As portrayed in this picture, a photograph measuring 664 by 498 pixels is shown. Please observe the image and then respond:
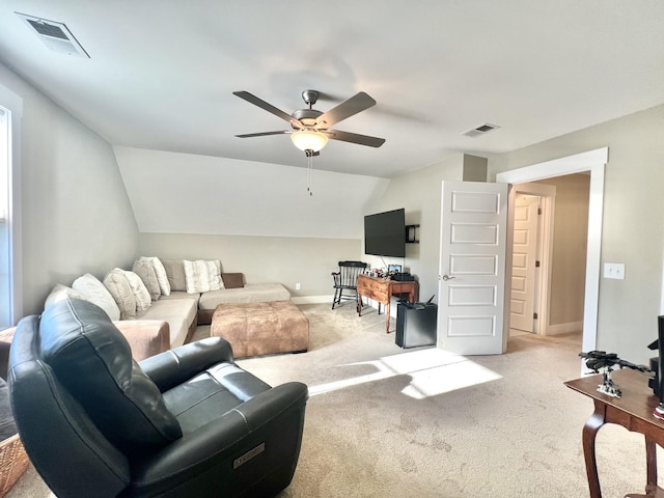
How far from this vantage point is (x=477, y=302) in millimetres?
3285

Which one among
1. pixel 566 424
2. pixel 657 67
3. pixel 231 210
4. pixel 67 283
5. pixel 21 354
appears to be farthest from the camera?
pixel 231 210

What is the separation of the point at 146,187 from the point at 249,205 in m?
1.51

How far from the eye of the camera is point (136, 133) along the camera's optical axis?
10.2ft

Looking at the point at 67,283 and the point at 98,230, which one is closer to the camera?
the point at 67,283

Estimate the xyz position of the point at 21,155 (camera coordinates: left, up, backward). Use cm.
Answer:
(218, 66, -199)

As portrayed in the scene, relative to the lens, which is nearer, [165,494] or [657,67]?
[165,494]

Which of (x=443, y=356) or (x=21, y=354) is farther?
(x=443, y=356)

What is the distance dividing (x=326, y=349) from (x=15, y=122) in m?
3.24

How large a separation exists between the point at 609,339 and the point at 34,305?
15.4 ft

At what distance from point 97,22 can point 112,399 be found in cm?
180

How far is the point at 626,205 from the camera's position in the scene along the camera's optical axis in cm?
236

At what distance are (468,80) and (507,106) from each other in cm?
58

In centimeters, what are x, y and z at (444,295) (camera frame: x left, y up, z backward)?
(-129, -53, -326)

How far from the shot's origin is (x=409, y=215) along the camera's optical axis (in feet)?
14.5

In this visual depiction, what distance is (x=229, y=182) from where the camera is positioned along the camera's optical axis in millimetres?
4434

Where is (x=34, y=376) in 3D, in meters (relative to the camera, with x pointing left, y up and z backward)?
(0.80, -0.34, -0.76)

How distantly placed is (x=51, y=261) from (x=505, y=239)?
14.6 ft

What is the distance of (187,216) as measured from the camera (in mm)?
4809

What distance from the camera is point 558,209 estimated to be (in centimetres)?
402

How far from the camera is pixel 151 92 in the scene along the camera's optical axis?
7.11 ft

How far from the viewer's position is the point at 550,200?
13.0 feet

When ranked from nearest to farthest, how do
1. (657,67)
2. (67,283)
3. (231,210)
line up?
1. (657,67)
2. (67,283)
3. (231,210)
